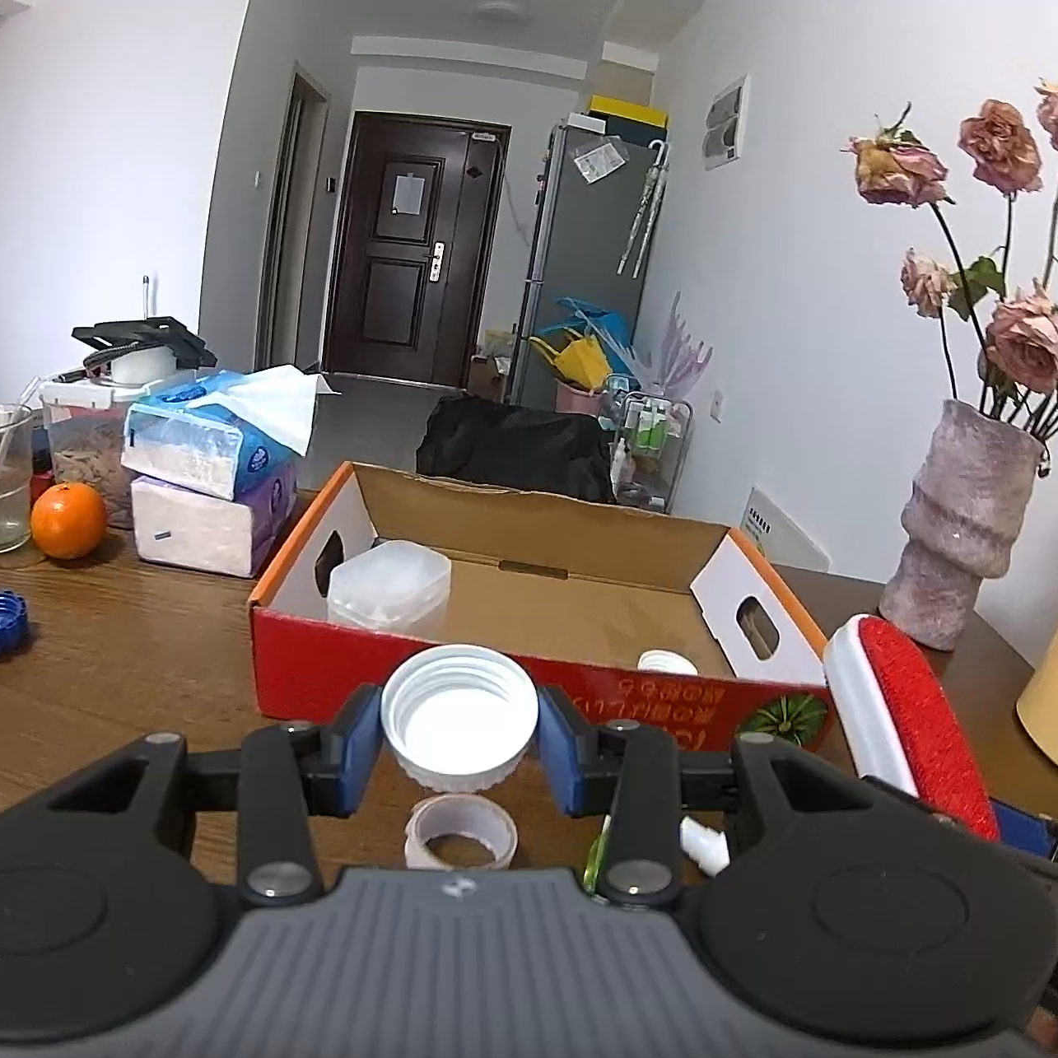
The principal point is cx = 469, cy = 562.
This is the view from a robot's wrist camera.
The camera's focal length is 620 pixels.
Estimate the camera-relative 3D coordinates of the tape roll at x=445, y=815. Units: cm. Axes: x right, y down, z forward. (-0.7, 11.7, 25.3)
